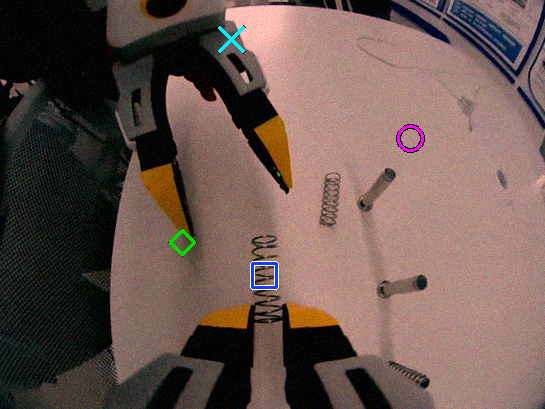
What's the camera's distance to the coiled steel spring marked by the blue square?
About 17.8 cm.
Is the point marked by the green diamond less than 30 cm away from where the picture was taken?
Yes.
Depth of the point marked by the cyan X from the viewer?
About 11.8 cm.
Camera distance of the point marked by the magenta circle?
About 24.8 cm.
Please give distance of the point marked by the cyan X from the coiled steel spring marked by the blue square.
About 18.4 cm.
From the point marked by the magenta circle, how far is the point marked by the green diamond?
About 30.4 cm.
